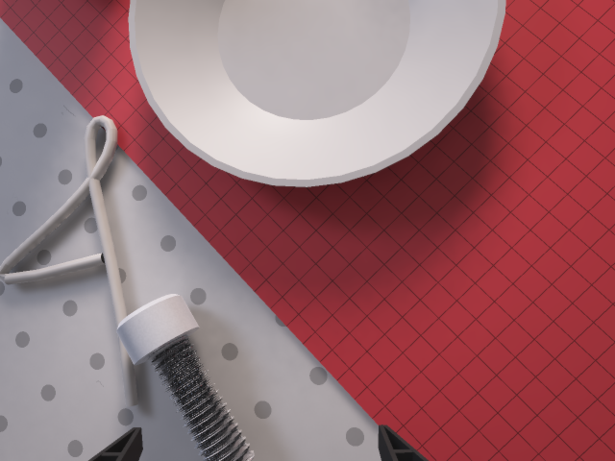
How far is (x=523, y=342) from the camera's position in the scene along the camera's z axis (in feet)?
0.651

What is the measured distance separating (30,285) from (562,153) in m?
0.255

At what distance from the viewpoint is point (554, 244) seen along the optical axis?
201 millimetres

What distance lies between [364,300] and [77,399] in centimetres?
14.5

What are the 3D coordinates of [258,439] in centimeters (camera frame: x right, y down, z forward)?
(-2.2, 9.3, 20.9)

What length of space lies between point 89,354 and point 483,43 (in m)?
0.222

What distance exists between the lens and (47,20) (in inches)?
9.56

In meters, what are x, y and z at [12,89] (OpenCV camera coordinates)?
(-0.156, -0.074, 0.243)

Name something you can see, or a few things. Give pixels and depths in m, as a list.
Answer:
- bolt [172, 356]: 0.194 m
- plate [309, 79]: 0.217 m

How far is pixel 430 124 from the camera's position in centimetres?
18.9

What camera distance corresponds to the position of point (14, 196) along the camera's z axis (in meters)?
0.237

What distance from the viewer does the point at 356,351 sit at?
20.6 centimetres

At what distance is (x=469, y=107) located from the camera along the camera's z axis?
21.1cm

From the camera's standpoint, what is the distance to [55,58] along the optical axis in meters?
0.240

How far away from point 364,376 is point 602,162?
0.438 feet
